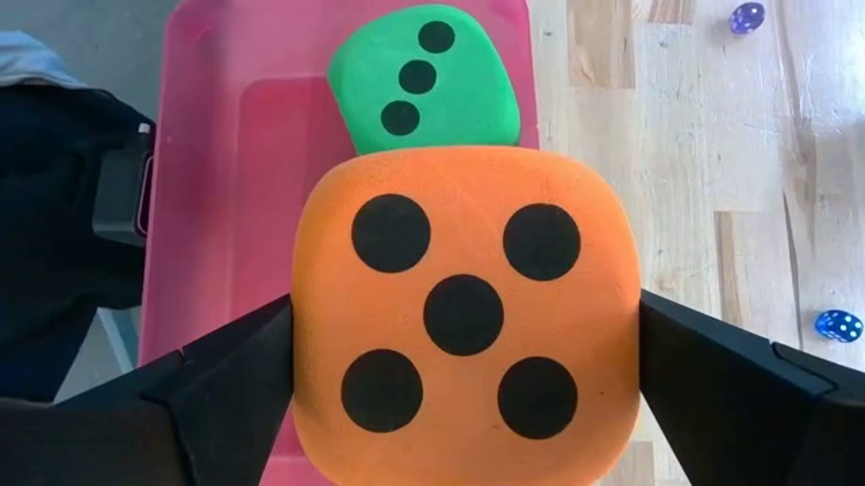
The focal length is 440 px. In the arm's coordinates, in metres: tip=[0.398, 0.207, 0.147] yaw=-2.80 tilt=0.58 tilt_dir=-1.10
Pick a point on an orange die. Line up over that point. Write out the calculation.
Orange die: at (461, 354)
Spot straight below the gripper: (472, 316)
Error right in the image ≈ -0.003 m
Error up in the image ≈ -0.008 m
Image right, in the arm's axes = (cos(yaw), sin(yaw)) = (cos(-2.80), sin(-2.80)) = (-0.942, -0.335)
Image up, in the arm's axes = (-sin(yaw), cos(yaw)) = (0.335, -0.942)
Move = error right × image right + error up × image up = -0.003 × (-0.942, -0.335) + (-0.008) × (0.335, -0.942) = (0.000, 0.009) m
Goal = tip + move = (0.398, 0.207) + (0.000, 0.009) = (0.398, 0.216) m
Distance to move = √(0.000² + 0.009²) = 0.009 m
Lined up before moving (within 0.02 m)? 0.009 < 0.02, so yes
